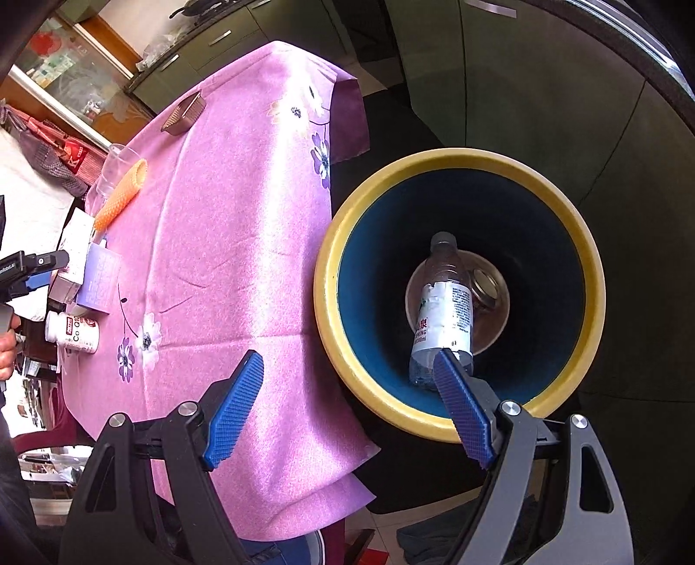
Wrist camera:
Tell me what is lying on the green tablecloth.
The tablecloth is pink, not green; on it are a white bottle, some boxes, an orange mesh item and a small brown basket.

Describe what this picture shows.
A gripper with blue-padded fingers is over a kitchen scene, with a plastic bottle inside a round yellow-rimmed container beside a table draped in a pink floral cloth.

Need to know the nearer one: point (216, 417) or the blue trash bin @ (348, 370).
point (216, 417)

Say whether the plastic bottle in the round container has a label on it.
Yes, it has a label.

